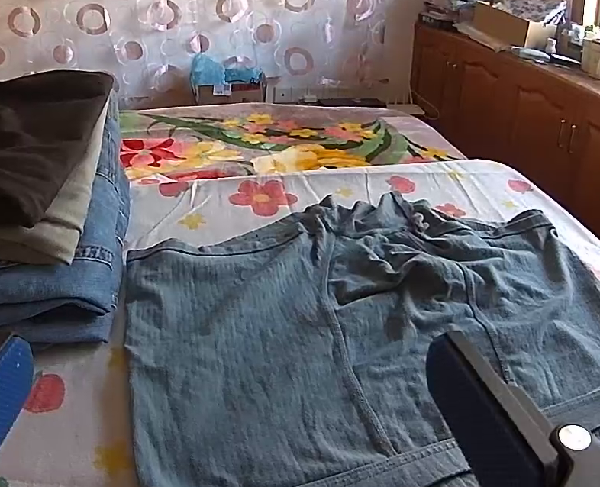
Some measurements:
Work out whether pixel [142, 428] or pixel [580, 171] is the more distant one.
A) pixel [142, 428]
B) pixel [580, 171]
Answer:
B
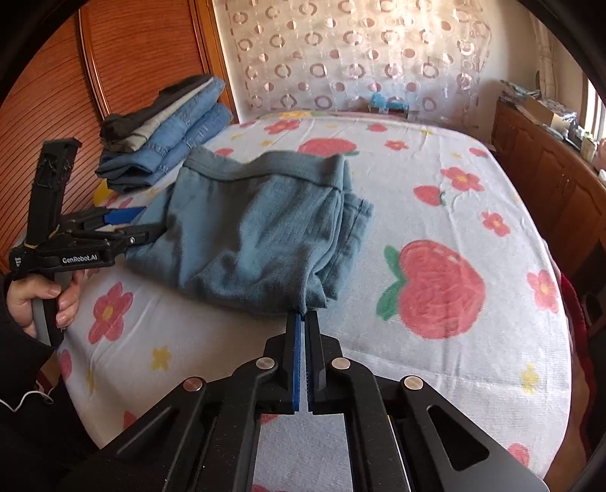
Work out whether pixel [253, 332] or pixel [296, 234] is the more distant one.
A) pixel [296, 234]
B) pixel [253, 332]
Answer:
A
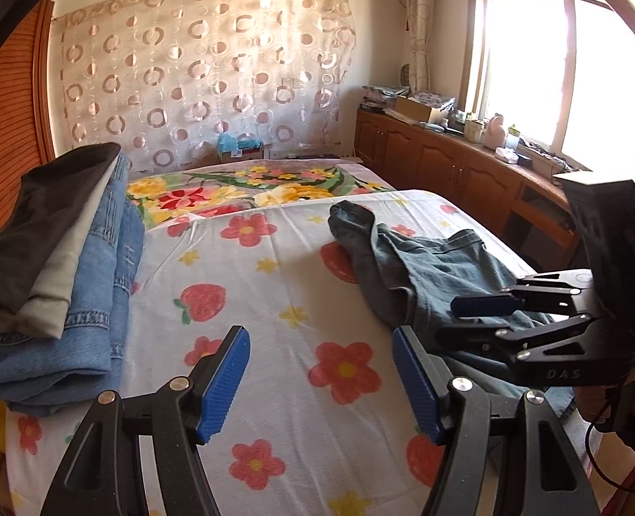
Work out whether pixel [447, 154] or pixel [89, 288] is the more distant one.
A) pixel [89, 288]
B) pixel [447, 154]
Answer:
B
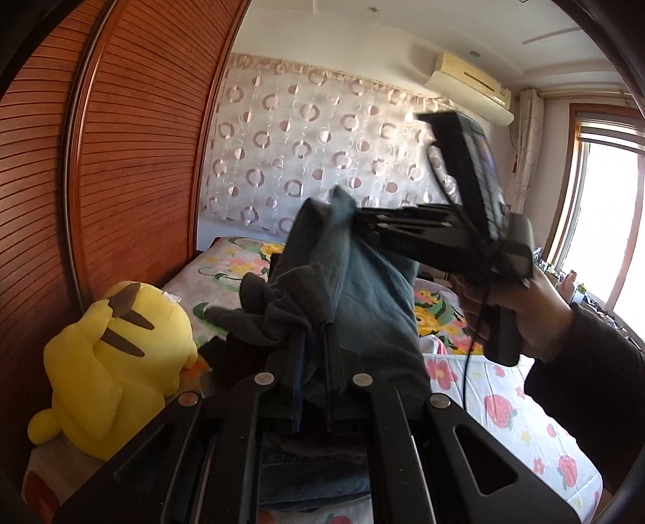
Work out whether pixel [278, 461] or pixel [229, 95] is the more distant one.
A) pixel [229, 95]
B) pixel [278, 461]
Answer:
A
